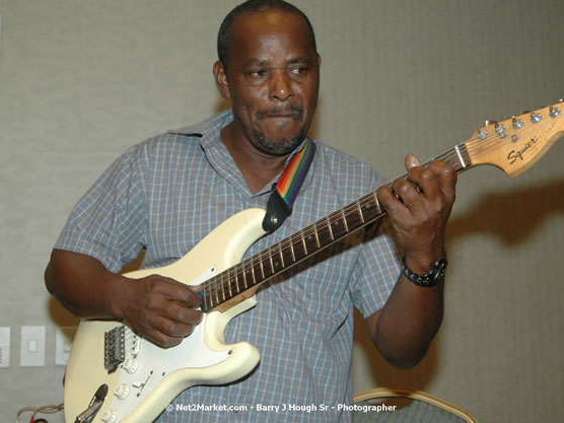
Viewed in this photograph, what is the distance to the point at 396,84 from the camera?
252cm

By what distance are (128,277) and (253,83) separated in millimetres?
574

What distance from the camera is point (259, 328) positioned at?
140 cm

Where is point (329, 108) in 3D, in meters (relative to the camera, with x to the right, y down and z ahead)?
(0.20, -0.43, 2.46)

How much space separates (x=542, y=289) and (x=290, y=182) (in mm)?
1637

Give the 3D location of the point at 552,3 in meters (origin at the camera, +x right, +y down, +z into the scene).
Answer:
(1.24, -0.95, 2.70)

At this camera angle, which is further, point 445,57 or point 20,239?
point 445,57

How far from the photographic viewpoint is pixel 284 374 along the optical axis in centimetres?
138

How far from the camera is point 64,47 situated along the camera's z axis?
2.21m

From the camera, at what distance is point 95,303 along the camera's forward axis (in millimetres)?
1412

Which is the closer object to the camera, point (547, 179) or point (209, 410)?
point (209, 410)

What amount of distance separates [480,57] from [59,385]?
219 centimetres

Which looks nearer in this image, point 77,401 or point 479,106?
point 77,401

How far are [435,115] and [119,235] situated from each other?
1.57 meters

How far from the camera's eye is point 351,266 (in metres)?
1.48

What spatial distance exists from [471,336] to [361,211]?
1549 millimetres

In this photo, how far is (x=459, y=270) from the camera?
2528 mm

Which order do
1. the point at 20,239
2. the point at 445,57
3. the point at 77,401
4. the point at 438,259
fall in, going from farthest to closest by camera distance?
the point at 445,57
the point at 20,239
the point at 77,401
the point at 438,259

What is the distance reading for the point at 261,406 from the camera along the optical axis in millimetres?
1358

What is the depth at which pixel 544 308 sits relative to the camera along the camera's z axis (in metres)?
2.59

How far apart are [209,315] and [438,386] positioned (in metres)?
1.48

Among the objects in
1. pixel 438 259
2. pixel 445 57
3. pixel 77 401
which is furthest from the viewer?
pixel 445 57

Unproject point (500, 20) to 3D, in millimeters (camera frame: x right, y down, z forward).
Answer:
(982, -856, 2646)
